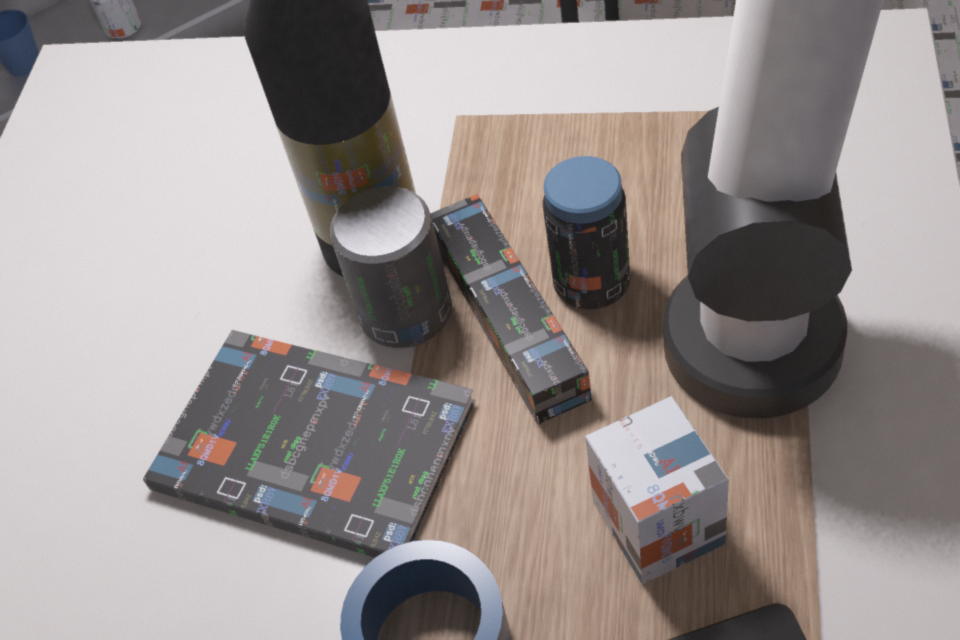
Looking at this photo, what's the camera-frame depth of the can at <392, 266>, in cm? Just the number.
87.3
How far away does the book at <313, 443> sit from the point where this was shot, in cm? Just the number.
89.3
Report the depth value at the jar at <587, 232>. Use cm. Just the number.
87.5
